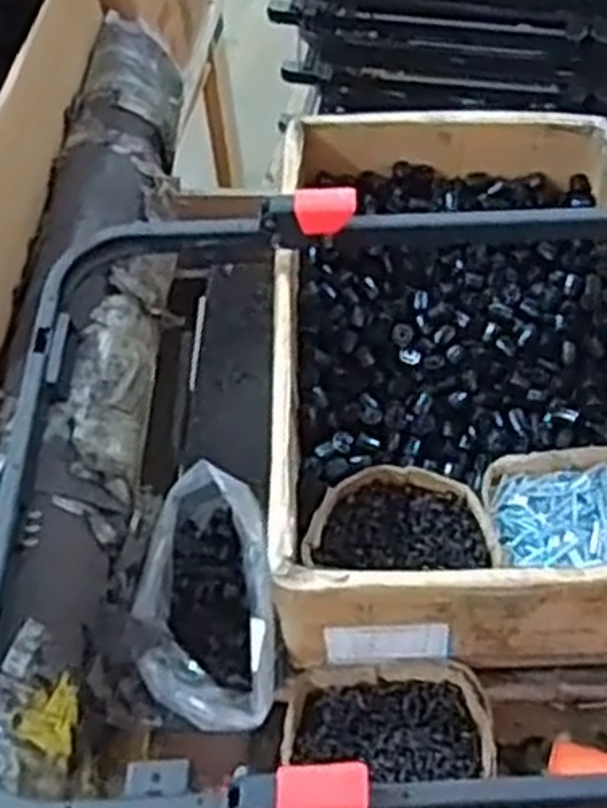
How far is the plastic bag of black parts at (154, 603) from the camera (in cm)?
87.1
